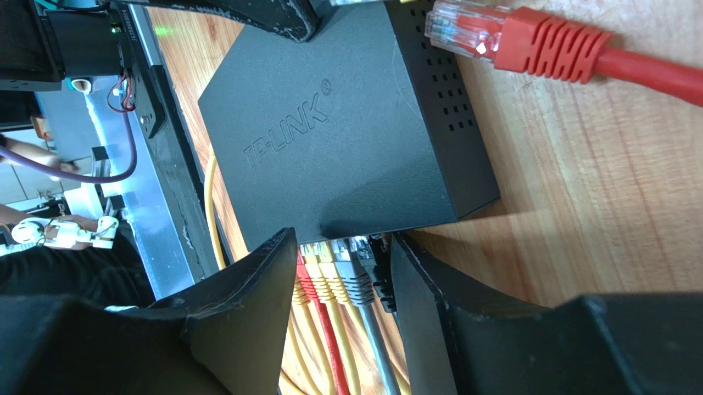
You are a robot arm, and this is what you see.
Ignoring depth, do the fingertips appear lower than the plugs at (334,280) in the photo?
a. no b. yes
a
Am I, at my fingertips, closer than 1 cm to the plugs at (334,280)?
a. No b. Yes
a
